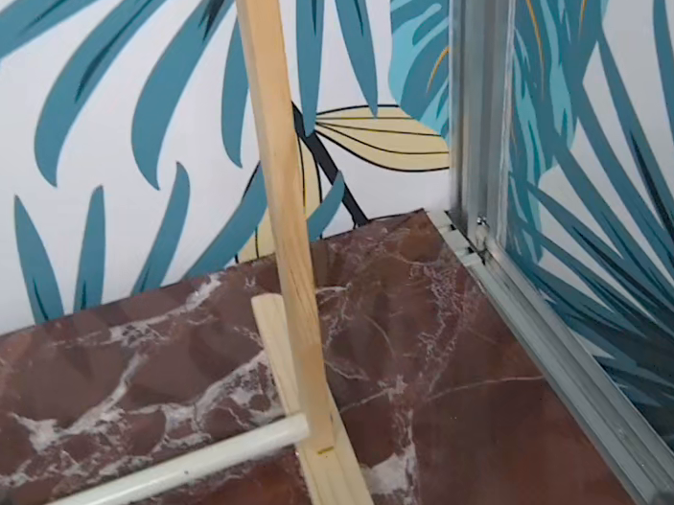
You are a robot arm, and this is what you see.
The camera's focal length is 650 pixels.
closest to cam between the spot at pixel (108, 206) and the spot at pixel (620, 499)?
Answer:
the spot at pixel (620, 499)
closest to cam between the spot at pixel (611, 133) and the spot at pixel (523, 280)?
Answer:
the spot at pixel (611, 133)
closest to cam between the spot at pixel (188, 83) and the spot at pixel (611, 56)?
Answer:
the spot at pixel (611, 56)
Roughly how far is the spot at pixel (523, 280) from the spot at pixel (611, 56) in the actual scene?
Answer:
approximately 21.9 centimeters
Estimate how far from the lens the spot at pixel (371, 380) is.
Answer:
approximately 42.6 centimeters
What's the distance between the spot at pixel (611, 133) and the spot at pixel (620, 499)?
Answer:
approximately 18.8 centimeters
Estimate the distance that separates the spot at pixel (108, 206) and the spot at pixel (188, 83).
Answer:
approximately 10.6 centimeters
